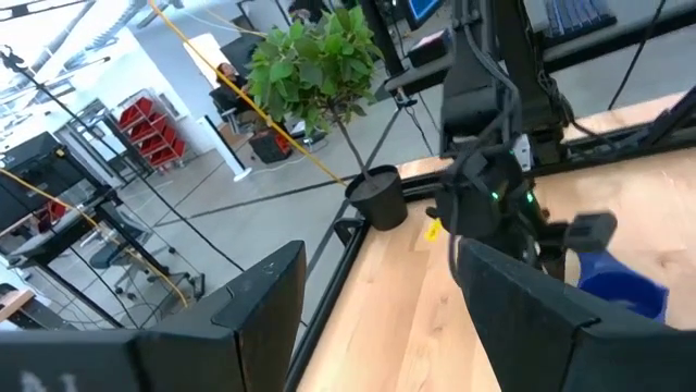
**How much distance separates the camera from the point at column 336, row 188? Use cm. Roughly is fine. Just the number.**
312

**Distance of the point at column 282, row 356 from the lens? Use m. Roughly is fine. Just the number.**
0.08

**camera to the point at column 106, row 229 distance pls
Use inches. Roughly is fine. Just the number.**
108

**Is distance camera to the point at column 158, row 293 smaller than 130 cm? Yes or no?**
no

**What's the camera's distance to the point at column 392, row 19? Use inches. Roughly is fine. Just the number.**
42

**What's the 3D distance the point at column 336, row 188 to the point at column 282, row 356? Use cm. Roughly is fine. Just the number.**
304

